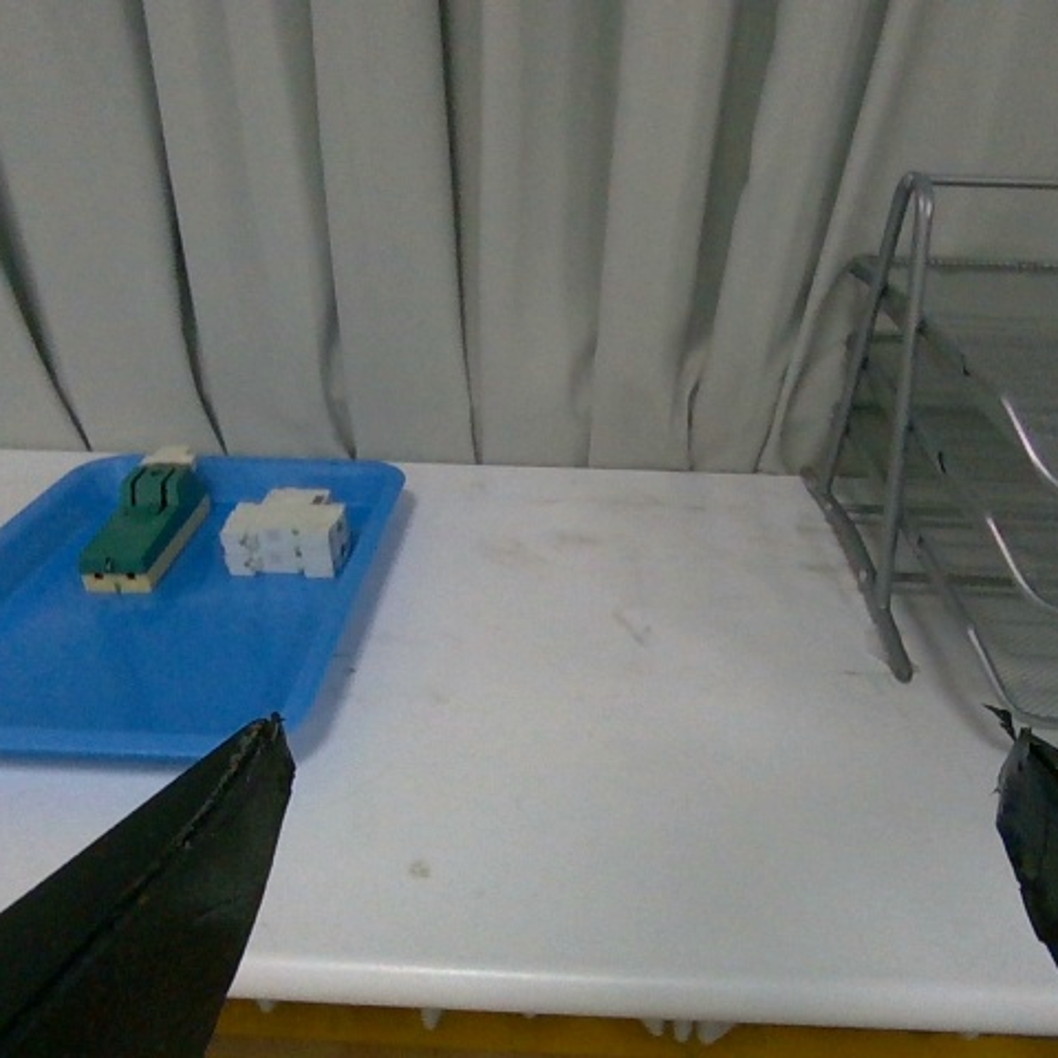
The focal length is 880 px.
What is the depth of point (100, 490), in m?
0.692
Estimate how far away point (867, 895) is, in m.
0.394
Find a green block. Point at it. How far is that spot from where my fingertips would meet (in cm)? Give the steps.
Where the fingertips would meet: pixel (632, 728), depth ≈ 10.2 cm
Green block: pixel (139, 541), depth ≈ 59.4 cm
Forward = object depth - fingertip depth = 59.4 - 10.2 = 49.2 cm
Right of the fingertips ≈ -29.0 cm
Down from the fingertips ≈ -2.2 cm
Straight-line distance = √(forward² + right² + down²) = √(49.2² + (-29.0)² + (-2.2)²) = 57.2 cm
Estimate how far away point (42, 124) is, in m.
0.609
